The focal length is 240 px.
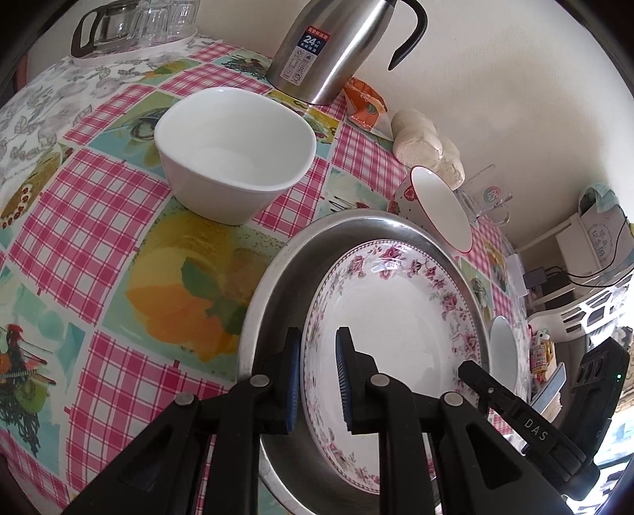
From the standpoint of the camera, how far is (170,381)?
0.118 meters

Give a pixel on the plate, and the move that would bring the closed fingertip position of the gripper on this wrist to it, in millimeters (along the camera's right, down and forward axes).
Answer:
(400,317), offset (67, 0, 51)

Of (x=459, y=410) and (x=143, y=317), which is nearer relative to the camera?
(x=459, y=410)

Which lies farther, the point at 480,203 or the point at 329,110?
the point at 480,203

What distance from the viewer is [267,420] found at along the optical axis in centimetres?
6.4

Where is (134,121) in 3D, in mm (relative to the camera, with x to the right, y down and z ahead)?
(-187, -156, 159)

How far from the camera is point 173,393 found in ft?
0.382

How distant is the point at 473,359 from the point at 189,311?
238mm

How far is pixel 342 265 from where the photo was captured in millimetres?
143

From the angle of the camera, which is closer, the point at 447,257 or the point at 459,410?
the point at 459,410

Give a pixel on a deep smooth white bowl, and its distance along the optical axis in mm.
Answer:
(233, 159), 199 mm

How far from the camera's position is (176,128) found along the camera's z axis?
12.9cm

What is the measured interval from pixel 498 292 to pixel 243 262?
477 millimetres

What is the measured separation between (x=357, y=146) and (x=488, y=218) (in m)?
0.451

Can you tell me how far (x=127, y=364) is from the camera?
4.24 inches

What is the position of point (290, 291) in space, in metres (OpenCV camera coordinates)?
(-0.013, 0.009, 0.121)

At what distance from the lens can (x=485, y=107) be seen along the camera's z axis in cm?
33.8

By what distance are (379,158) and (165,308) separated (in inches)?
12.88

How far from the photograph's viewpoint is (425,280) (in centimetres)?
19.5
